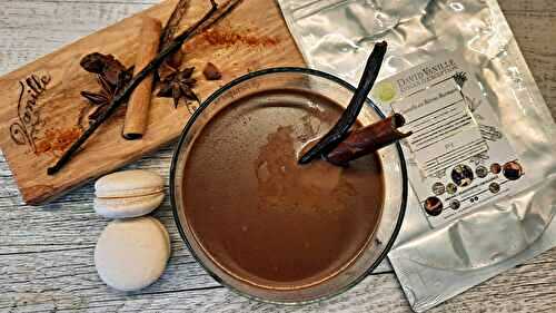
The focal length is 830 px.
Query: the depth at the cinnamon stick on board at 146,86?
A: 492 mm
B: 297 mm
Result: A
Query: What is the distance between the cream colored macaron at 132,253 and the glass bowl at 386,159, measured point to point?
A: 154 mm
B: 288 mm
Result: A
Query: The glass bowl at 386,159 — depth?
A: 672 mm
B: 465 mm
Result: B
